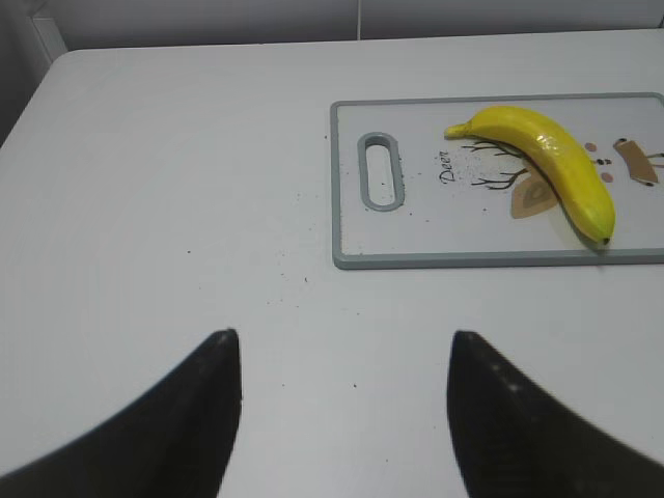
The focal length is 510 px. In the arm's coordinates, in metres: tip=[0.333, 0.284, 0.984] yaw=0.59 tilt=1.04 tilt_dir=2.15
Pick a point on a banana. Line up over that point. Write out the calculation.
Banana: at (550, 167)
Spot straight below the gripper: below the image
Error right in the image ≈ 0.192 m
Error up in the image ≈ 0.284 m
Image right, in the arm's axes = (cos(yaw), sin(yaw)) = (cos(0.59), sin(0.59)) = (0.831, 0.556)
Image up, in the arm's axes = (-sin(yaw), cos(yaw)) = (-0.556, 0.831)
Move = error right × image right + error up × image up = 0.192 × (0.831, 0.556) + 0.284 × (-0.556, 0.831) = (0.002, 0.343) m
New position = tip + move = (0.333, 0.284) + (0.002, 0.343) = (0.335, 0.627) m
Length of the move = √(0.002² + 0.343²) = 0.343 m
Lined up before the move (within 0.02 m)? 0.343 ≥ 0.02, so no
